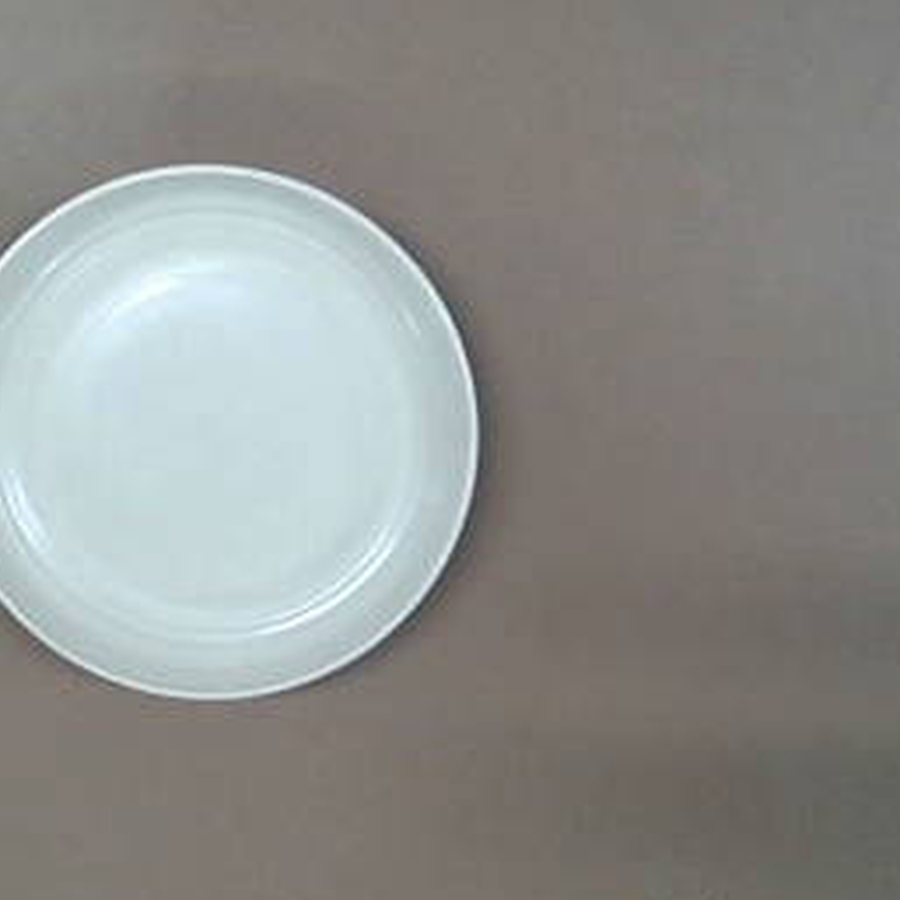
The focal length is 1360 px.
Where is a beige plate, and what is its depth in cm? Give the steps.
Location: (204, 432)
Edges: (206, 166), (206, 698)
Span in the image = 698 - 166 = 532 px
True span: about 20.0 cm
Distance from the camera = focal length * true span / span in the image = 1360 * 20.0 / 532 = 51.1 cm
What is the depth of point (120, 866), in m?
0.548
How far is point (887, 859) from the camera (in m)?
0.541
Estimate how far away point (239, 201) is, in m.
0.500
